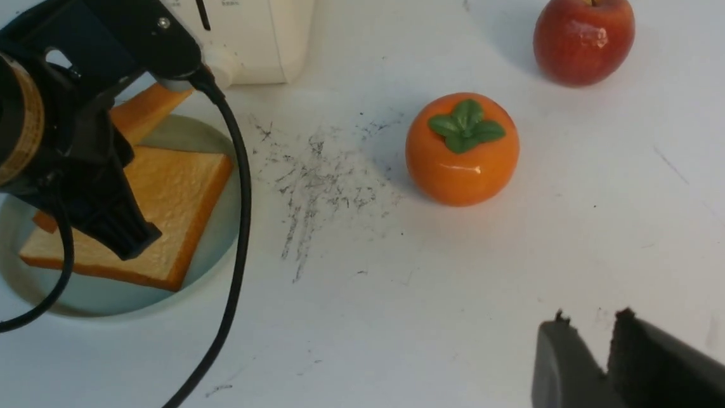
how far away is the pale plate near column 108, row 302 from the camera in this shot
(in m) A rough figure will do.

0.40

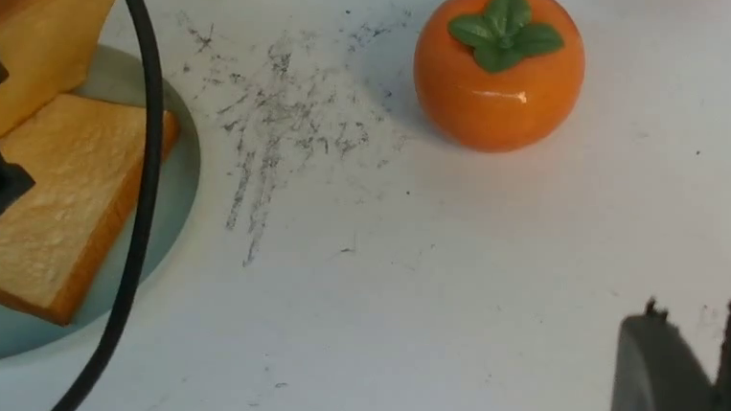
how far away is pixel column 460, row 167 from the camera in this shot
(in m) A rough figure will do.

0.45

